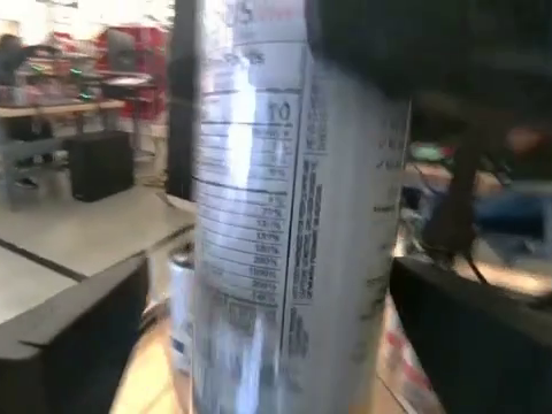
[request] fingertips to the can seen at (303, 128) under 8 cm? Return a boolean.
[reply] True
